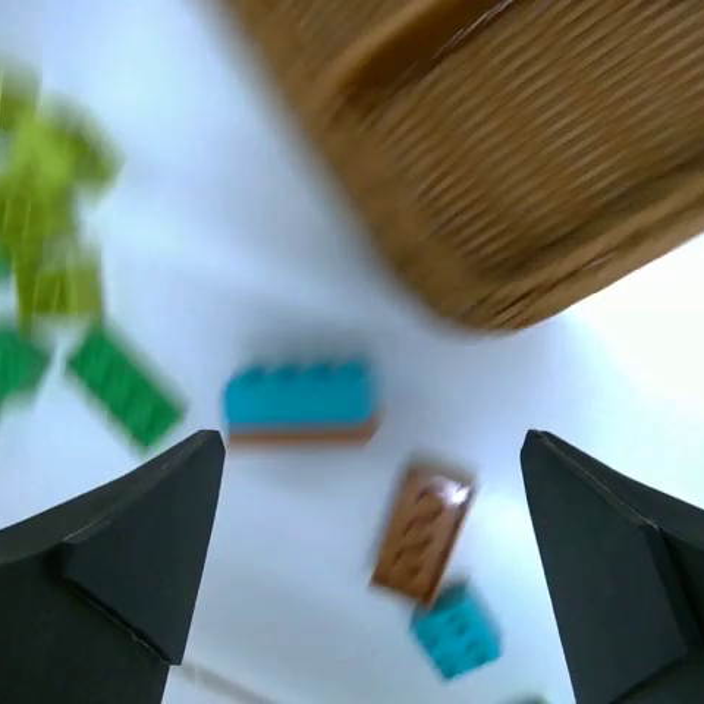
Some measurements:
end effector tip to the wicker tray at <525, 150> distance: 14.6 centimetres
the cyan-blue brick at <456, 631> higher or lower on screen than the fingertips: Lower
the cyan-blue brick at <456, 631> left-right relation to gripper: Right
